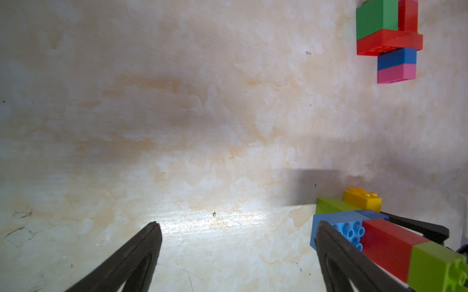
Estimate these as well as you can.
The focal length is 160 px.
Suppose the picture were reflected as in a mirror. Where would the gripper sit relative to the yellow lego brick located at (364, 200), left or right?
right

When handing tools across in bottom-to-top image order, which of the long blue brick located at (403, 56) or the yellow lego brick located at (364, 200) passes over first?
the yellow lego brick

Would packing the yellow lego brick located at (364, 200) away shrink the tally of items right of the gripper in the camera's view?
yes

